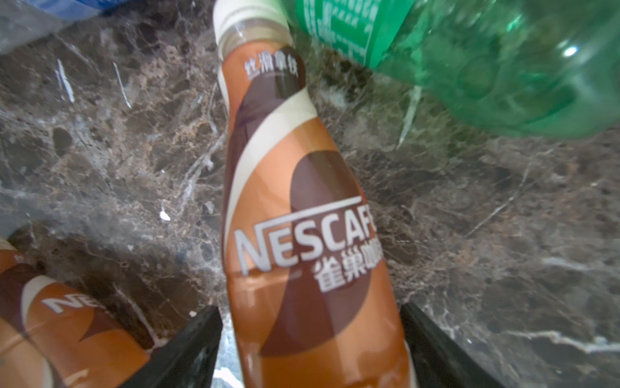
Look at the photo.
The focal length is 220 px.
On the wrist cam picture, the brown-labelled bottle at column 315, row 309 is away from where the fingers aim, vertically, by 4 cm up.
